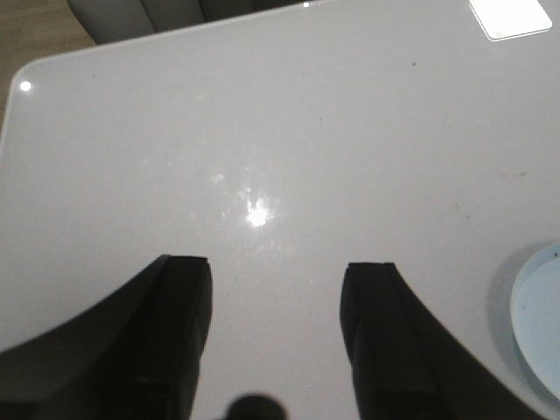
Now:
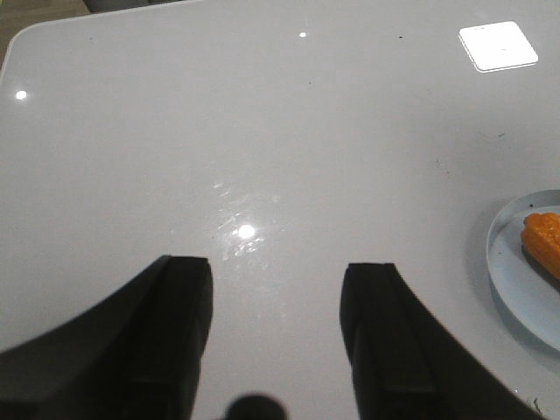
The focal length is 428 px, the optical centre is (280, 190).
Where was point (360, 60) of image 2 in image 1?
[373, 90]
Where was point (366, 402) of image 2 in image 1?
on the gripper
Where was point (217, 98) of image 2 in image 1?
[228, 137]
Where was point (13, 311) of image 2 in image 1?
hidden
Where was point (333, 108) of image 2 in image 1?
[347, 145]
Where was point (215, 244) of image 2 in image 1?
[234, 301]
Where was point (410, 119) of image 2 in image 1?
[428, 156]
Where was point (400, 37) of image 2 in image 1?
[414, 61]
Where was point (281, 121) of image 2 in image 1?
[294, 161]
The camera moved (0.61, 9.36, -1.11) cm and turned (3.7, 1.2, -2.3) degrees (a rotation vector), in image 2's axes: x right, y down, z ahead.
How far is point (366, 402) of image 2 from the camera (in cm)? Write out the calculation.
Same point in image 1: it moves with the camera, so can't triangulate
Depth: about 8.6 cm
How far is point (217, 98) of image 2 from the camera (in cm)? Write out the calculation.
Same point in image 1: (228, 137)
Lens distortion: small
Corrected for the turn = (228, 137) rotated by (-3.7, -1.2, 2.3) degrees = (221, 163)
Disparity in y = 163 - 98 = 65 px
Pixels from centre = 163 - 190 = -27 px
Depth = (focal length * move down - pixels from centre * move ahead) / disparity = (428 * 9.36 - (-27) * (-1.11)) / 65 = (4006.08 - 29.97) / 65 = 3976.11 / 65 = 61.2 cm
